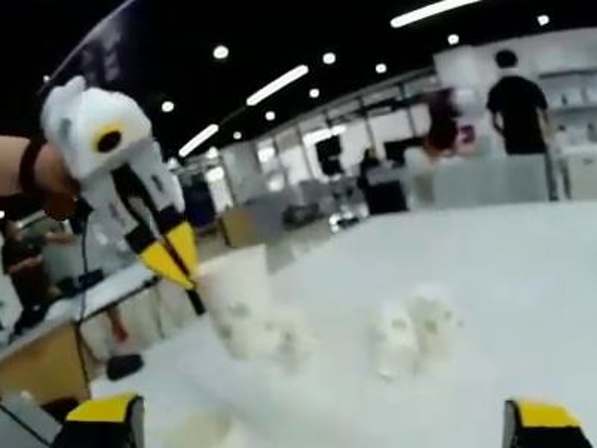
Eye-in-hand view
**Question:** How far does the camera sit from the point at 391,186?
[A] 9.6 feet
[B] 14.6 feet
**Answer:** B

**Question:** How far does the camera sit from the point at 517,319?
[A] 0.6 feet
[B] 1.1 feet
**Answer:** B

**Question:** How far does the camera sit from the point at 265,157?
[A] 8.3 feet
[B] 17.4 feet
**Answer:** B

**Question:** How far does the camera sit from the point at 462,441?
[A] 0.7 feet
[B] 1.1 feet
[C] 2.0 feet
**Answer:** A

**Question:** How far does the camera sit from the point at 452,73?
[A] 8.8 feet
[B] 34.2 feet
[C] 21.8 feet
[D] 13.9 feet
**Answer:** D

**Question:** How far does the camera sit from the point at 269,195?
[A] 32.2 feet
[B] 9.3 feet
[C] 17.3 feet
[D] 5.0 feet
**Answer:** C

